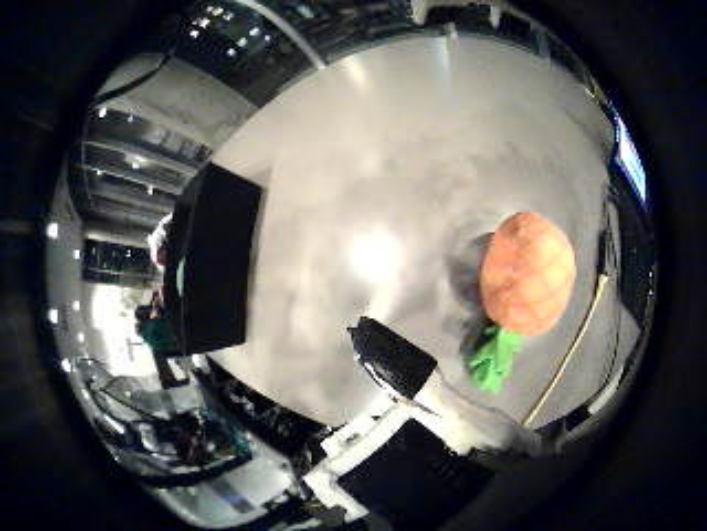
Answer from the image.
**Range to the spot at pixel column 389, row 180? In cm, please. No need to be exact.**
21 cm.

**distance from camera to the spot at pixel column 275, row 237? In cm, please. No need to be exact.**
30 cm.

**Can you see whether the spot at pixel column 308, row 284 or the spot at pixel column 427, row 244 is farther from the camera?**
The spot at pixel column 308, row 284.

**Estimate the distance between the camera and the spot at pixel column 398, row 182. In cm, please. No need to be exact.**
20 cm.

